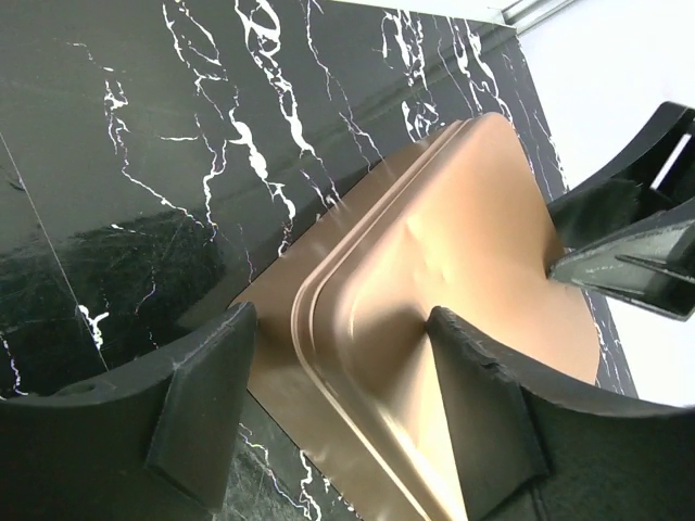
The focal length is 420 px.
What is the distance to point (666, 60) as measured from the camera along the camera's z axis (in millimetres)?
447

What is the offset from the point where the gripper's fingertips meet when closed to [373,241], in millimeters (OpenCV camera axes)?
(10, -27, 0)

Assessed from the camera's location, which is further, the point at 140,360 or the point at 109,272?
the point at 109,272

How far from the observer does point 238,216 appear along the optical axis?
0.627 ft

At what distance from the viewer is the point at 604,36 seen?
0.471 meters

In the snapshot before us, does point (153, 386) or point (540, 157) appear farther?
point (540, 157)

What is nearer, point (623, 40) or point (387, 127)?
point (387, 127)

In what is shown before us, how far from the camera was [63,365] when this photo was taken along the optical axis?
0.136 meters

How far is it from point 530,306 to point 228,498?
0.166 meters

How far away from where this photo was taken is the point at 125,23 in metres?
0.172

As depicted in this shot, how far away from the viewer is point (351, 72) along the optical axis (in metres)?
0.264

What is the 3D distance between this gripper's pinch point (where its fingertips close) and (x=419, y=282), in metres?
0.031

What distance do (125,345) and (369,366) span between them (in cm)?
8.8

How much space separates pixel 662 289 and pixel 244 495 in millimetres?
246

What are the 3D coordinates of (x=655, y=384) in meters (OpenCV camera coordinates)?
(0.409, 0.161, 0.559)

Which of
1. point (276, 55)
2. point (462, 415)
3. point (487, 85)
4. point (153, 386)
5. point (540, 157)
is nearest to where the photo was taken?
point (153, 386)

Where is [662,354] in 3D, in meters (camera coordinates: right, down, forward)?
(0.408, 0.117, 0.544)

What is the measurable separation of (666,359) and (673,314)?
0.401m

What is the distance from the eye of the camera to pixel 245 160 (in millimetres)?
199

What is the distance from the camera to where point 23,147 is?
0.140m

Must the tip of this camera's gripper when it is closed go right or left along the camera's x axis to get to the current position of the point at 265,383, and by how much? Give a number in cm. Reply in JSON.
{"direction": "left", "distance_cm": 3.0}

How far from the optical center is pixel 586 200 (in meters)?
0.272

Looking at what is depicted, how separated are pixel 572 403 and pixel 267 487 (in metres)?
0.148

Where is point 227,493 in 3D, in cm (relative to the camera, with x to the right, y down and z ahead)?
(-4.7, 8.9, 16.4)

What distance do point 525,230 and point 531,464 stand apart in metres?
0.178

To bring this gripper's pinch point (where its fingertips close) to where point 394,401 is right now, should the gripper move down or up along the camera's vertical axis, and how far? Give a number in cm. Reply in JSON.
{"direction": "down", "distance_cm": 2.4}

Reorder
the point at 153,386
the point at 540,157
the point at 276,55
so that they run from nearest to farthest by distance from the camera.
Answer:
the point at 153,386 → the point at 276,55 → the point at 540,157
